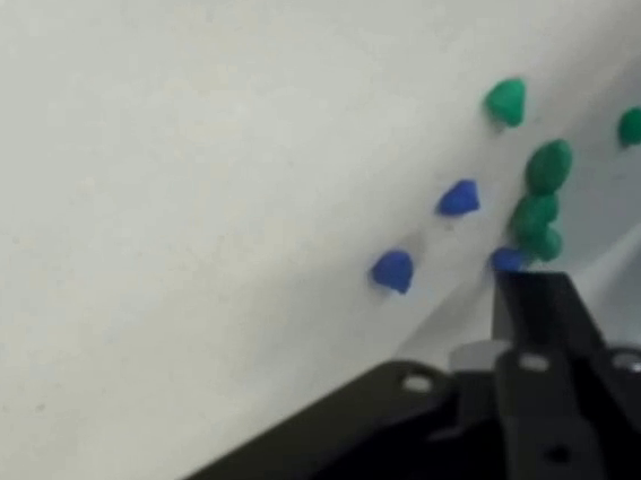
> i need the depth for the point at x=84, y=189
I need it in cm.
13.5 cm.
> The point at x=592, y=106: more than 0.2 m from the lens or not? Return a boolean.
False
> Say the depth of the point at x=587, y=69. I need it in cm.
15.7 cm.
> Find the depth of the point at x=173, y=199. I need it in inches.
5.6 in.
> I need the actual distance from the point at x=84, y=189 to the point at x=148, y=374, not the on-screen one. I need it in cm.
4.3 cm.
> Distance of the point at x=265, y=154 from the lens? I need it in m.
0.143 m.
